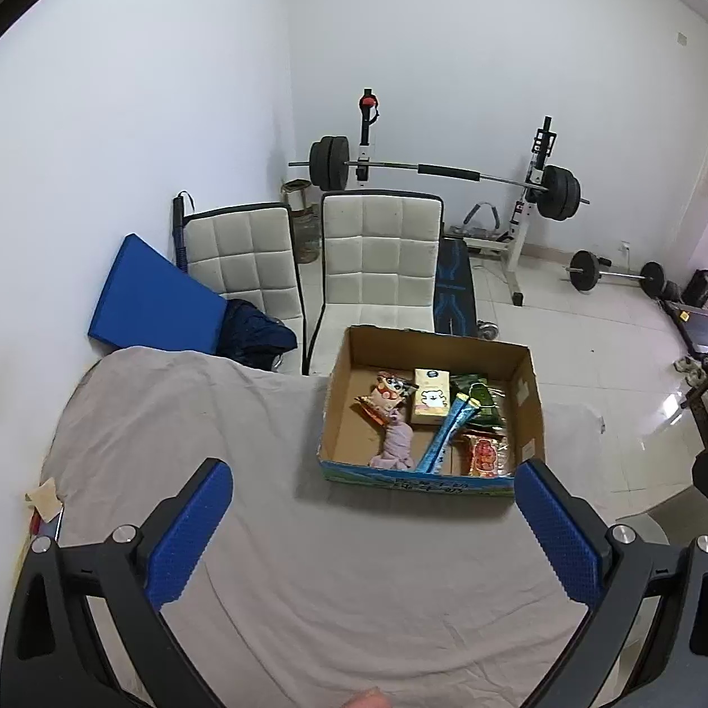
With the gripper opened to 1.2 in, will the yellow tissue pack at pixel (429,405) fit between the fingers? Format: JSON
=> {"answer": false}
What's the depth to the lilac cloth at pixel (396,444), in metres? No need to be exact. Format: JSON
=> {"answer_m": 0.52}
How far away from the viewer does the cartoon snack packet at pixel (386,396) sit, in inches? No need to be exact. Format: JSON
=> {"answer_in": 22}
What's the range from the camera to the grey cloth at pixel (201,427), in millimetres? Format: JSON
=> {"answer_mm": 551}
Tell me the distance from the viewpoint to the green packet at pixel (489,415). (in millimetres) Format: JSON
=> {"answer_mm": 546}
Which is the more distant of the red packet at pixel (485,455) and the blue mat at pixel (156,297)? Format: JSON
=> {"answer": "blue mat"}
